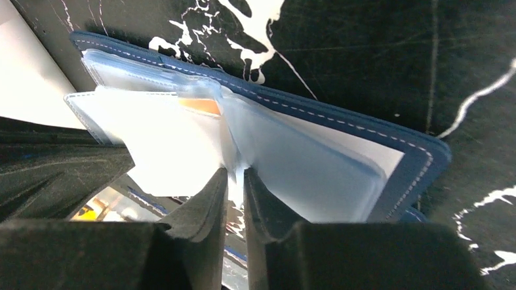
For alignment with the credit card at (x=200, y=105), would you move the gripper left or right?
left
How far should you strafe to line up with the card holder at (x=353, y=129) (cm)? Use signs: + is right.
+3.6
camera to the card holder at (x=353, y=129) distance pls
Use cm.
8.6
